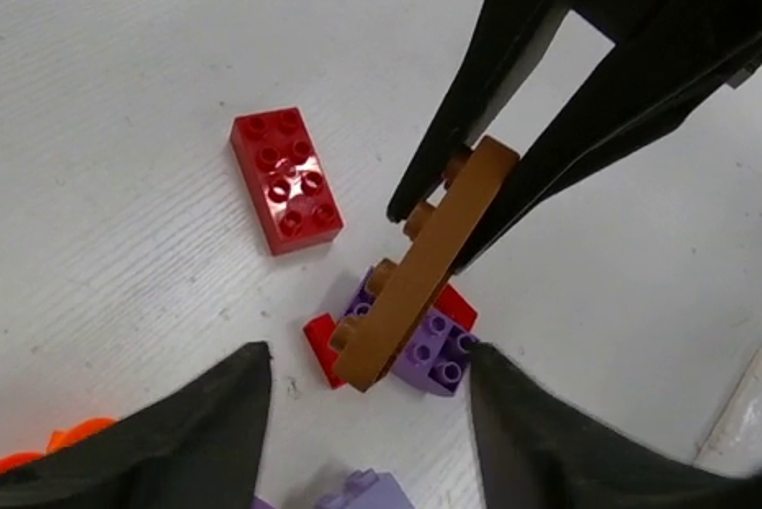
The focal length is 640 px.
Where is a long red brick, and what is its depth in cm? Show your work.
Location: (286, 180)
Edge pixels: (261, 112), (310, 246)
Span in pixels = sqrt((310 - 261)^2 + (246 - 112)^2) = 143 px
True span ≈ 6.5 cm
Distance from the camera = focal length * true span / span in pixels = 640 * 6.5 / 143 = 29.1 cm
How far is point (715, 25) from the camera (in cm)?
11.3
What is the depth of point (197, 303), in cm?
27.9
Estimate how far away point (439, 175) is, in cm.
14.9
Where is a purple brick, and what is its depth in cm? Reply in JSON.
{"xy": [430, 347], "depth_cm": 28.8}
